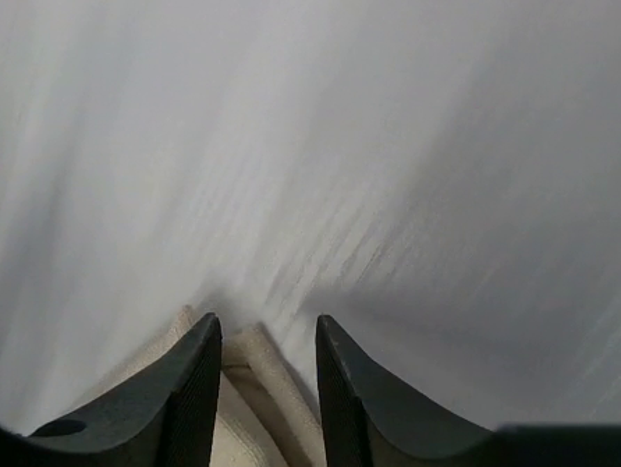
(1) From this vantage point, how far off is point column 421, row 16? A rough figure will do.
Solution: Its depth is about 0.14m.
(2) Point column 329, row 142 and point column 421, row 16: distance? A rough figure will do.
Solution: Estimated: 0.04m.
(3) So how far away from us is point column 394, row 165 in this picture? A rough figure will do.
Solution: 0.14m.
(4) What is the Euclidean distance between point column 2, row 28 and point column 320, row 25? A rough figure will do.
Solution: Around 0.16m, point to point.
